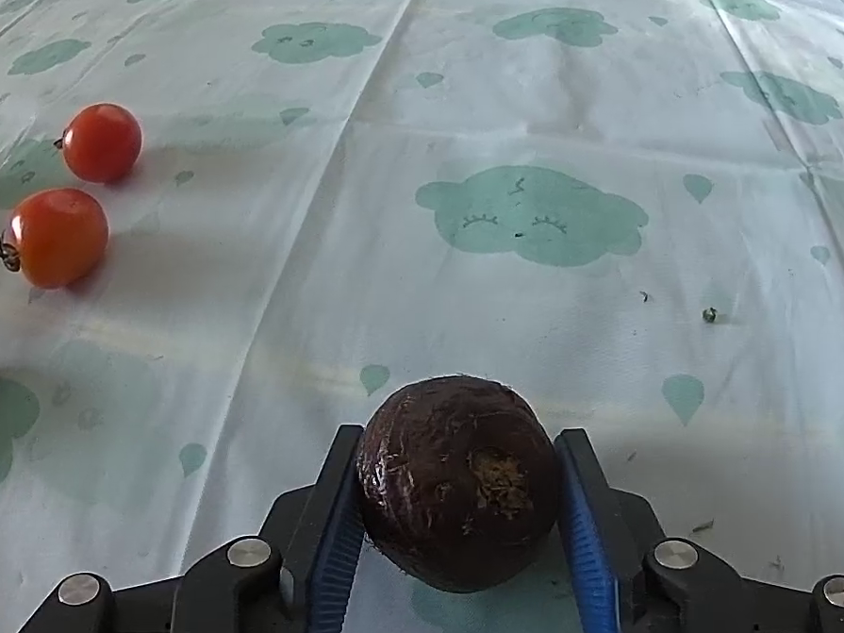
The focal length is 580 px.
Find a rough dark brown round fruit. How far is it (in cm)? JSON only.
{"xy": [458, 468], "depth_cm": 9.7}
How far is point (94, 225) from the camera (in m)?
0.155
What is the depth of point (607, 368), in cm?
14.4
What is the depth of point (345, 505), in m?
0.092
